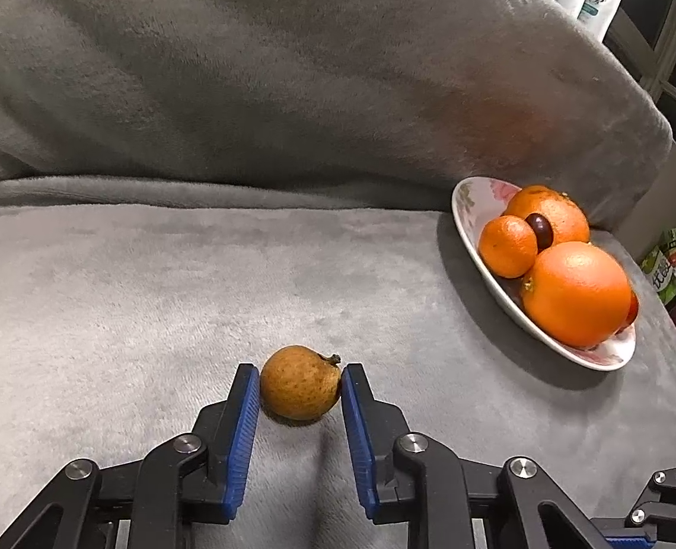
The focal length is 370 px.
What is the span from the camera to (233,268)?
17.0 cm

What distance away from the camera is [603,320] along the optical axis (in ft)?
0.553

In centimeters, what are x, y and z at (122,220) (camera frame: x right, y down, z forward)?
(-11.3, -2.9, 16.6)

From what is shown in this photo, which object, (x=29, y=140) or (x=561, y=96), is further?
(x=561, y=96)

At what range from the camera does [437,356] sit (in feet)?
0.567

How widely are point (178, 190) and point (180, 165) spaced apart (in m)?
0.014

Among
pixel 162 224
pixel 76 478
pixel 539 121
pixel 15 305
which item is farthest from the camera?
pixel 539 121

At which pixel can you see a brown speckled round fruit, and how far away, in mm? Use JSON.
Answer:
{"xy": [299, 389], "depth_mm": 120}

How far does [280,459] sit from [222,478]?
54 mm

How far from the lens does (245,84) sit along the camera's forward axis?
0.151 metres

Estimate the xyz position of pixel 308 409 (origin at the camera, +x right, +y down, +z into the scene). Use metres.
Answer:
(-0.010, 0.048, 0.122)

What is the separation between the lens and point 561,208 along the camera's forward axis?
8.65 inches

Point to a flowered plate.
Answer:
(467, 219)

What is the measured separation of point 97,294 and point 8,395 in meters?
0.061

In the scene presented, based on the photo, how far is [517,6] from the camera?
6.02 inches

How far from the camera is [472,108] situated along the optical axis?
0.654ft

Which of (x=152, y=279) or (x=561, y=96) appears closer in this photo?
(x=152, y=279)

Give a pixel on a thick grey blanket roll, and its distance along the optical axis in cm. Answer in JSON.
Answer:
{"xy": [248, 64], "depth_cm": 14.3}

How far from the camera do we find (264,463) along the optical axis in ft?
0.376

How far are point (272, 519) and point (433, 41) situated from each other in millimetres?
222
